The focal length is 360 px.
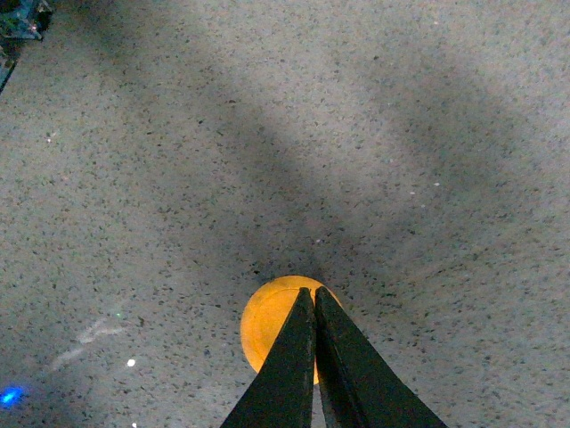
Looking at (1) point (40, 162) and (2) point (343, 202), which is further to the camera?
(1) point (40, 162)

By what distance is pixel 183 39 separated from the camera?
0.26 meters

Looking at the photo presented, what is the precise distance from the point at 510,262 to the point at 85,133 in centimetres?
27.9

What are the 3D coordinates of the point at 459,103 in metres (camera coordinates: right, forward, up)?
(0.105, 0.212, 0.069)

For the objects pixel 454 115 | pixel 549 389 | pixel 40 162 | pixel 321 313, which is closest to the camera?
pixel 321 313

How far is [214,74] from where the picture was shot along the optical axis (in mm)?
249

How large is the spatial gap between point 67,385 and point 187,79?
20.6 cm

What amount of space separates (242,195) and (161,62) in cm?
12.5

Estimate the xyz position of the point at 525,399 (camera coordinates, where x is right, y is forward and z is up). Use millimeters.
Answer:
(113, 165, -85)

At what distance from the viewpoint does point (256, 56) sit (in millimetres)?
249

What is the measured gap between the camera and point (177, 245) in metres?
0.21

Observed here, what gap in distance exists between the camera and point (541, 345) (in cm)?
17.1

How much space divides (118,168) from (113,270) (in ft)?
0.22

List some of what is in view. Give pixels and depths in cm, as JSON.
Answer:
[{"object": "yellow button", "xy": [268, 329], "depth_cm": 12.1}]

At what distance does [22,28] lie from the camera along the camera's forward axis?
27.4cm

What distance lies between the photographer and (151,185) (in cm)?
22.8

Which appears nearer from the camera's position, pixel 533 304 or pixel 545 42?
pixel 533 304

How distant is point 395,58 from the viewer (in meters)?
0.23
